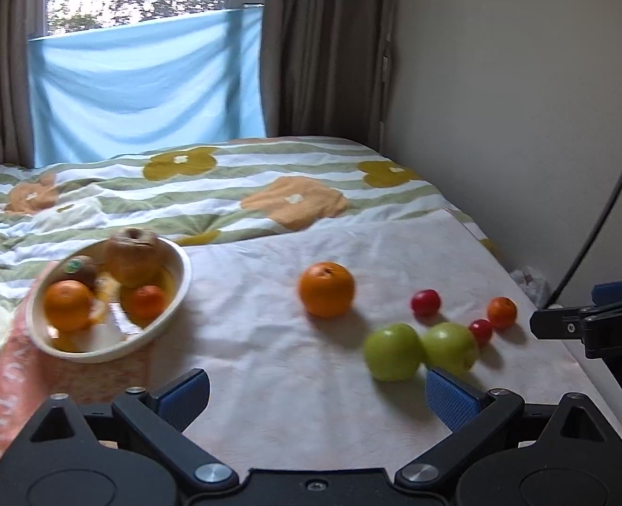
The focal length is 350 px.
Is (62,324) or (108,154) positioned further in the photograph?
(108,154)

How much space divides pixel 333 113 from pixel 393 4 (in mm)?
609

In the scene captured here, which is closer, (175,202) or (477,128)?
(175,202)

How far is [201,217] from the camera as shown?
2.891 ft

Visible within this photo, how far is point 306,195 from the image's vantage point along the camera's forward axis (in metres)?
0.985

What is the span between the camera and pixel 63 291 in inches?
11.45

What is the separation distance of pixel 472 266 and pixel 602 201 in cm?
54.1

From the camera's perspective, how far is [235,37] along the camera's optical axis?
1.360 m

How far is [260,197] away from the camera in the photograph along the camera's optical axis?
973mm

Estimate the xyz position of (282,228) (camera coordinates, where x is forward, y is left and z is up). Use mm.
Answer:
(845, 69, 59)

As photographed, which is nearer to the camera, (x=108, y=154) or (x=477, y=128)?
(x=477, y=128)

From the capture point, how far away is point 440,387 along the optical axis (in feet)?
0.387

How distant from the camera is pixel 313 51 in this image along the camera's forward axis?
4.427 ft

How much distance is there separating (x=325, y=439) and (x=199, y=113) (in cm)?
159.0

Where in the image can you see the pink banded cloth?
(10, 389)

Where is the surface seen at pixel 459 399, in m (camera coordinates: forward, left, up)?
(0.103, -0.050, -0.049)

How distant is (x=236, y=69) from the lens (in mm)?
1454

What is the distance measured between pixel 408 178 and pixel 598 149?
2.008 ft
